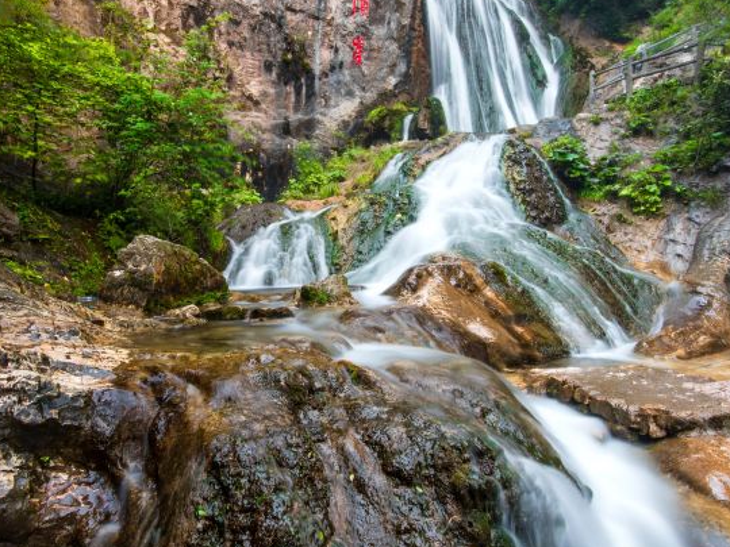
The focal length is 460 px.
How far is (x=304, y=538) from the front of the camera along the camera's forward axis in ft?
7.63

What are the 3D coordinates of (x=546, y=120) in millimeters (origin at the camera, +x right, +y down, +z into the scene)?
(5257, -4562, 14385)

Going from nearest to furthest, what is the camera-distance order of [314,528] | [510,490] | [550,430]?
[314,528], [510,490], [550,430]

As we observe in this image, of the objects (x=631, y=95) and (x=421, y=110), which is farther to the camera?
(x=421, y=110)

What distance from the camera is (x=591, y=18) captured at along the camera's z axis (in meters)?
22.5

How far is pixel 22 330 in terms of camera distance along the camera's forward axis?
11.1ft

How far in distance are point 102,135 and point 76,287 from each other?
8.14 feet

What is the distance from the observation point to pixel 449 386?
395 centimetres

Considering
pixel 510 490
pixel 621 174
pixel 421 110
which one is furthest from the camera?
pixel 421 110

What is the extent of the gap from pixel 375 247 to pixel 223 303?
414 centimetres

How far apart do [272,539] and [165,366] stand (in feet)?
5.56

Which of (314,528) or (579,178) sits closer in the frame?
(314,528)

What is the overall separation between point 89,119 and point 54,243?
3.06 meters

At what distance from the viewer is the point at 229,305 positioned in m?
6.12

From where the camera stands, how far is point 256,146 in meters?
15.4

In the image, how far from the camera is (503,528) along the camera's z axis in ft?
9.65

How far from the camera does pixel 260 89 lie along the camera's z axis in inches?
647

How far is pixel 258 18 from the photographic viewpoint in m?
16.5

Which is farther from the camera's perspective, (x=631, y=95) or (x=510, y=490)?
(x=631, y=95)

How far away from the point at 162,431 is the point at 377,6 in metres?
19.9

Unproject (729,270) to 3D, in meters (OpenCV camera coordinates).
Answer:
(6.19, -0.08, 8.88)

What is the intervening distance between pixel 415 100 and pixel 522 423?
668 inches

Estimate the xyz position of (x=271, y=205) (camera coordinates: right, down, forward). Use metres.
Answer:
(-2.66, -1.88, 12.52)
